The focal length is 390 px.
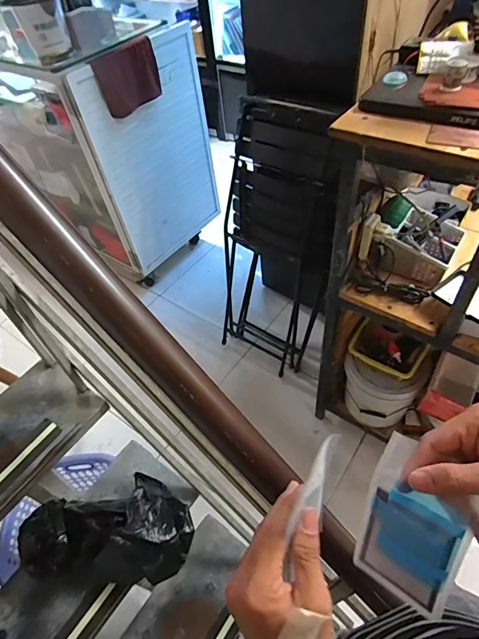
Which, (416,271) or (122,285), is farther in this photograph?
(416,271)

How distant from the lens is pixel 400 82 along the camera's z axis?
74.9cm

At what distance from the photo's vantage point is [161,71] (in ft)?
4.727

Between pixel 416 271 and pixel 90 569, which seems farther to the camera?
pixel 416 271

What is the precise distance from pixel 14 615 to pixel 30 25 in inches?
56.96

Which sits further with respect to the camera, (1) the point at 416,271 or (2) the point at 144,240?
(2) the point at 144,240

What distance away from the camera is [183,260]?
218.5 centimetres

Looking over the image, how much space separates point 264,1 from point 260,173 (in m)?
0.470

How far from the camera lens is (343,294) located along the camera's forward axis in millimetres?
977

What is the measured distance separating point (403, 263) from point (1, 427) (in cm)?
93.0

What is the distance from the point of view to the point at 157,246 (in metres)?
1.807

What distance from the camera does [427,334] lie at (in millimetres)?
884

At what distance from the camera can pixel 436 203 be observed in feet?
3.409

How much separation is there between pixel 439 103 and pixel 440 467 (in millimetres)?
633

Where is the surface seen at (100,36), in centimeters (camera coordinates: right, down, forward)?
(-45.2, -92.2, 128.2)

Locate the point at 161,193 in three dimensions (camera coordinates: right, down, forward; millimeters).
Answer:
(-335, -542, 1695)

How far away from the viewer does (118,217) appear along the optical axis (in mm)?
1653

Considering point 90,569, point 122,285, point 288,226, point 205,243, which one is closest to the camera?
point 122,285

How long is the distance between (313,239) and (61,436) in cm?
92.4

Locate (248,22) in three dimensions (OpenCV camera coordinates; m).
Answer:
(0.026, -0.881, 1.169)

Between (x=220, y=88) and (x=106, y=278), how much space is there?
2.575m

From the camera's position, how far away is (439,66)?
0.727 meters

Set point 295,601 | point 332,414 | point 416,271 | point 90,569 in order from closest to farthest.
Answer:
point 295,601
point 90,569
point 416,271
point 332,414
